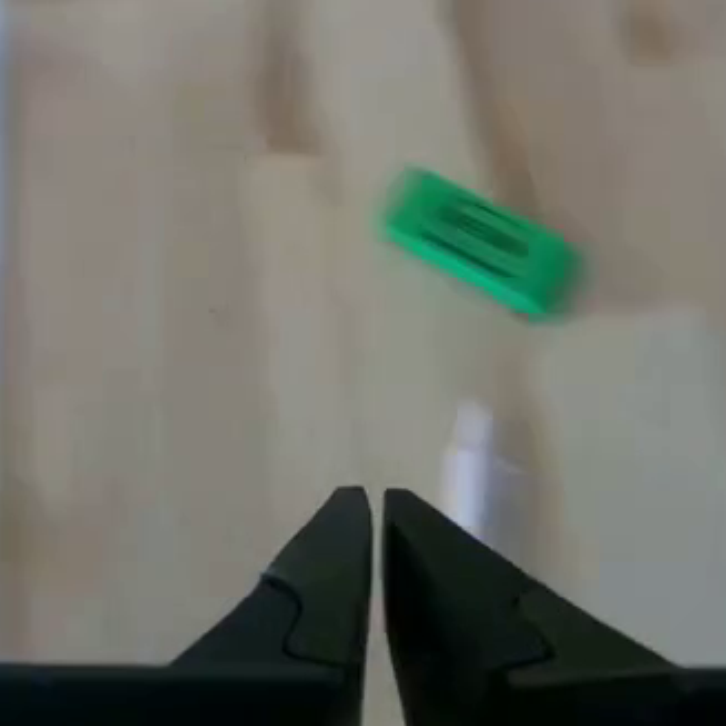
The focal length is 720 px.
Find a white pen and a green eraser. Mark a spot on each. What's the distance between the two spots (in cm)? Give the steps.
White pen: at (469, 465), depth ~ 15.5 cm
Green eraser: at (478, 240), depth ~ 16.5 cm
Gap across the image ~ 5.1 cm
Depth gap = 16.5 - 15.5 = 1.0 cm
Straight-line distance = sqrt(gap across the image**2 + depth gap**2) = sqrt(5.1**2 + 1.0**2) = 5.2 cm
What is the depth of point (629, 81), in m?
0.175
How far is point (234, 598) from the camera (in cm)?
15.1
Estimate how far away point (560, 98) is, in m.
0.175
